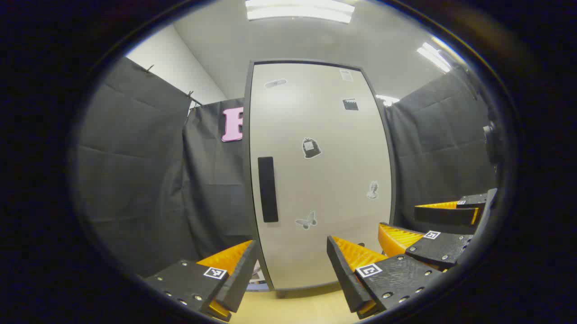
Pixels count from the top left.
What depth does the camera see the spot at 226,64 at? 65 inches
How far off is the spot at 283,182 from whoever took this picture? 12 inches
Depth check: which is nearer the camera, the spot at 282,269 or the spot at 364,75? The spot at 282,269
Tell me how far into the scene the spot at 319,271 sits, measured from the camera. 12 inches
